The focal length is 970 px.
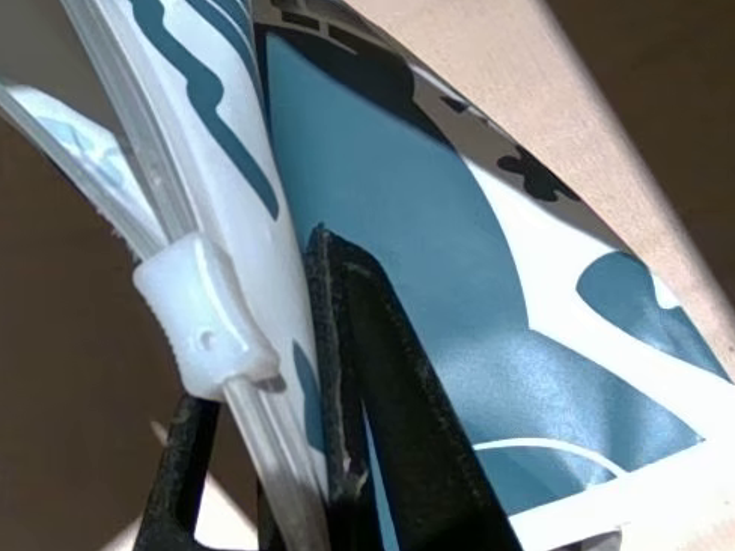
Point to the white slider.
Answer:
[207,318]

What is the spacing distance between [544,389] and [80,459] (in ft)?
0.441

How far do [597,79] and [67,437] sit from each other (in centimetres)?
15.9

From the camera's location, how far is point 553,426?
11.5 cm

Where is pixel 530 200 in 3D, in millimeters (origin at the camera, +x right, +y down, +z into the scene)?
(20, -9, 127)

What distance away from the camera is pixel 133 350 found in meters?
0.228

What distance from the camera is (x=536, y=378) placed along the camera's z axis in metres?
0.117

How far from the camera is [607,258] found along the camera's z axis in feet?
0.406

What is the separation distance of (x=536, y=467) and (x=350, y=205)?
0.039 m

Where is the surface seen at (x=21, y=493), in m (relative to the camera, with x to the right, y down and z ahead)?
(-0.079, 0.050, 0.213)

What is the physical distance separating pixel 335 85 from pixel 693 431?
6.2 cm

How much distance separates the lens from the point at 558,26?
265 mm

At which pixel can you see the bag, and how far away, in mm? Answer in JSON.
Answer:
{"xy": [451, 336], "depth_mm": 119}

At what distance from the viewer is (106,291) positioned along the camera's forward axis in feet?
0.764

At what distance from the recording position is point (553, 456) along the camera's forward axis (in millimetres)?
113

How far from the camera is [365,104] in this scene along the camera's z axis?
133 millimetres

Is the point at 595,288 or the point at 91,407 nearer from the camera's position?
the point at 595,288
